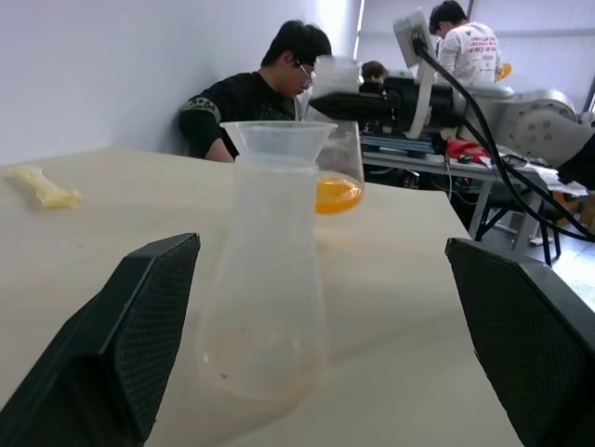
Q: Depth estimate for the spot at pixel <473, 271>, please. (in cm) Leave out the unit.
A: 9
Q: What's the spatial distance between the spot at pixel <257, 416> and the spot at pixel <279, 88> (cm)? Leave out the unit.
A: 105
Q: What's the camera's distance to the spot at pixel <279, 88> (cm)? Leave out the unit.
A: 110
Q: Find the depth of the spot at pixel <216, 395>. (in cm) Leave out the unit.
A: 20
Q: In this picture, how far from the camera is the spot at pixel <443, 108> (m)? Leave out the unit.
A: 0.35
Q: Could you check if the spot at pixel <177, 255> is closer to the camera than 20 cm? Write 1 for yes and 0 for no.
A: 1
